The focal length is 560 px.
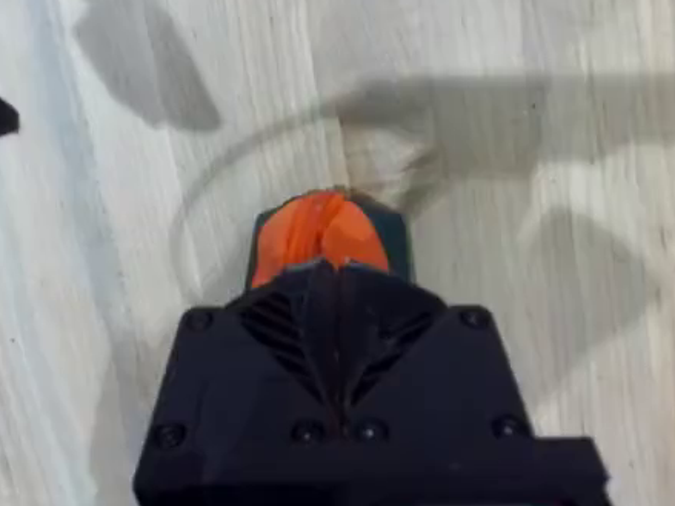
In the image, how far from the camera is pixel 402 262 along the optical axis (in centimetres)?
28.2

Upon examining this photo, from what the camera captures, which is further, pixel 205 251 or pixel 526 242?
pixel 205 251

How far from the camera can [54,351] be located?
0.338m

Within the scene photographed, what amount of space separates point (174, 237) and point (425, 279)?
0.138 metres

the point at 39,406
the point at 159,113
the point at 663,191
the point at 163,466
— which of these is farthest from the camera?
the point at 39,406

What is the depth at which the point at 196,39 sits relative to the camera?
0.923 feet

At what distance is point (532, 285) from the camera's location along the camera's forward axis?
11.23 inches

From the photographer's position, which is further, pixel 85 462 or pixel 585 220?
pixel 85 462

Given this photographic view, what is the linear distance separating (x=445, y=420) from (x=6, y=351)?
31.2 cm

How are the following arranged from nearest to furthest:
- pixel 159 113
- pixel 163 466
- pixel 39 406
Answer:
1. pixel 163 466
2. pixel 159 113
3. pixel 39 406

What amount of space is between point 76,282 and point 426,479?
274 mm

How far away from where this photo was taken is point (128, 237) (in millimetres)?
313

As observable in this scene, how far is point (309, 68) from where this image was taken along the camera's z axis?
27.6 cm

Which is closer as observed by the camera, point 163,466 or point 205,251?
point 163,466

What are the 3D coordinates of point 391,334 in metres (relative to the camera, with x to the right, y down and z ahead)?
(0.016, 0.024, 0.165)

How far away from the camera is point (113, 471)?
352mm

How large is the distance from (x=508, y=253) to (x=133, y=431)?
0.243 m

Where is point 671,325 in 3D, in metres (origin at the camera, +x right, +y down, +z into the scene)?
(0.164, 0.036, 0.280)

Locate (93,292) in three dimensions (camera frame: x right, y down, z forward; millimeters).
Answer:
(-141, 23, 325)

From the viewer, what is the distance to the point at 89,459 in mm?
353

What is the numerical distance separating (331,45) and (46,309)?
224mm

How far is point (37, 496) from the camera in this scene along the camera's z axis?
366 millimetres

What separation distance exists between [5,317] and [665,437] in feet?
1.230
